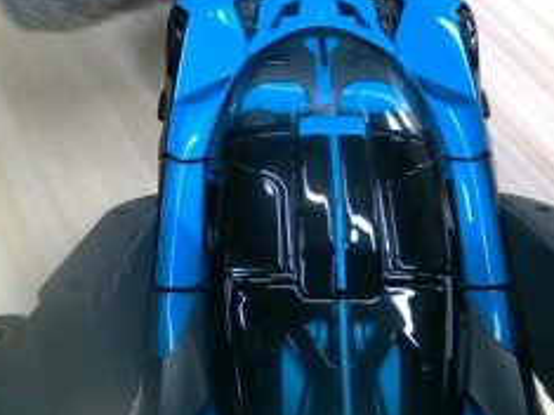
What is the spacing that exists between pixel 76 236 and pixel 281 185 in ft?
0.453

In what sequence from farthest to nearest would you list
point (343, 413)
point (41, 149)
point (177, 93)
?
point (41, 149) → point (177, 93) → point (343, 413)

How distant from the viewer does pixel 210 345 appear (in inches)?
2.83

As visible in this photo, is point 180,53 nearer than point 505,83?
Yes

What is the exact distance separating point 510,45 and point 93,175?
0.186m

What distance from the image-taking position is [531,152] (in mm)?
202

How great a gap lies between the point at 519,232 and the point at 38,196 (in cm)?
17.8

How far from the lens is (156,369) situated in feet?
0.237

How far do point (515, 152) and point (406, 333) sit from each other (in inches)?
6.25

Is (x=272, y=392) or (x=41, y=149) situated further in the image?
(x=41, y=149)

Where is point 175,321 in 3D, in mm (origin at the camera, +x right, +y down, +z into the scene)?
(-15, 16, 74)

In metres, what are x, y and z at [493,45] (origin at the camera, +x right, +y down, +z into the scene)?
(0.096, -0.071, 0.223)

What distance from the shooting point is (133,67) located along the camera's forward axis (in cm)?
22.4

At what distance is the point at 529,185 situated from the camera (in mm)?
196

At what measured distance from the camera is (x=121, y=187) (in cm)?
20.0

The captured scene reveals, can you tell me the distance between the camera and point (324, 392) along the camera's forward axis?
0.066 meters

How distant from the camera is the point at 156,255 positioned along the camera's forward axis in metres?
0.080

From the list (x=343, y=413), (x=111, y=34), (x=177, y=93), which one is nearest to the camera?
(x=343, y=413)

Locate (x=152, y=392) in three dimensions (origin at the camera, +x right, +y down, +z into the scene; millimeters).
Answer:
(-17, 25, 71)

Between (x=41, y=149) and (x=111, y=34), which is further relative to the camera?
(x=111, y=34)

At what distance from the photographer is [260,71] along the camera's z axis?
92 mm

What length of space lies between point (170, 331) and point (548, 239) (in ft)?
0.181

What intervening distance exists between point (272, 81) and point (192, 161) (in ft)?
0.068
